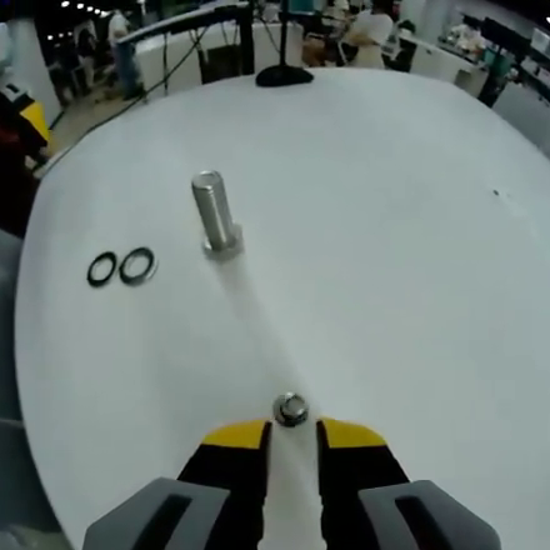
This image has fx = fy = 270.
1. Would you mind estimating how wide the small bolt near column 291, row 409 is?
About 2.0 centimeters.
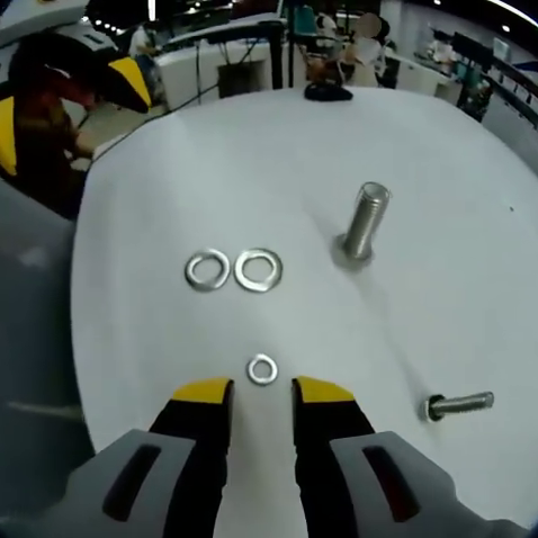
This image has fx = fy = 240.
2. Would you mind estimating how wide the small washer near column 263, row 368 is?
About 1.9 centimeters.
